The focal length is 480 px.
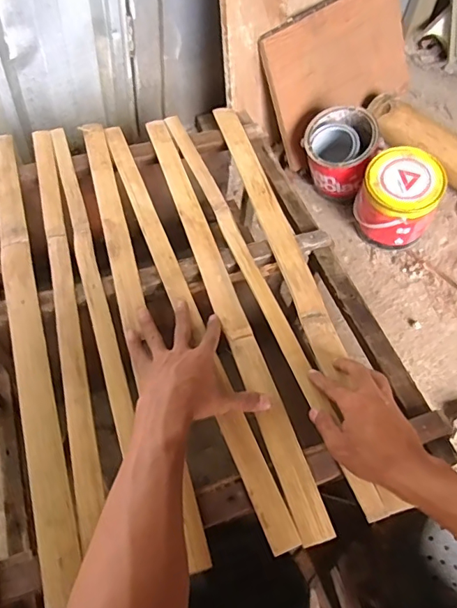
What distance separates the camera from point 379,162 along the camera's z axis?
0.97 meters

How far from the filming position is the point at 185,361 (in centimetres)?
50.0

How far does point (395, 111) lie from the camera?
1141 mm

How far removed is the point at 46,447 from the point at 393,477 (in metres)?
0.35

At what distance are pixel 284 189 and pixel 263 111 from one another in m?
0.41

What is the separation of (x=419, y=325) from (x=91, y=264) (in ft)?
2.14

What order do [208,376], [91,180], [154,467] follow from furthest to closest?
[91,180], [208,376], [154,467]

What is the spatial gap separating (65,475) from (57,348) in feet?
0.50

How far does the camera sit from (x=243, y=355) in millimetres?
581

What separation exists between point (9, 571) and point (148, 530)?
0.711 ft

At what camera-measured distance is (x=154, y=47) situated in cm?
104.8

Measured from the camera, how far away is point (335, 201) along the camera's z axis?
3.710ft

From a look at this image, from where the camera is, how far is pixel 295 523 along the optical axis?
1.574 ft

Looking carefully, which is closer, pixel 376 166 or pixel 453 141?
pixel 376 166

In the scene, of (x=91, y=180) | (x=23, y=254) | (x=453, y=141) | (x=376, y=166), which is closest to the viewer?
(x=23, y=254)

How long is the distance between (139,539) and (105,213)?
480 millimetres

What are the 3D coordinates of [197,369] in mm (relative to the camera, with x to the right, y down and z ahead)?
(-33, 67, 498)

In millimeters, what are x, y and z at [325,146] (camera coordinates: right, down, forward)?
(208, -339, 1038)

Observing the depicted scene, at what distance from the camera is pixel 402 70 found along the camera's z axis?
1.28 m

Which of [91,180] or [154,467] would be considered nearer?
[154,467]

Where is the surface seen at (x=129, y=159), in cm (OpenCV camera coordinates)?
(-15.9, -23.2, 76.7)

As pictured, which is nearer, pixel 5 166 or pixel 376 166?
pixel 5 166

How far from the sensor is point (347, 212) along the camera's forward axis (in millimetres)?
1122
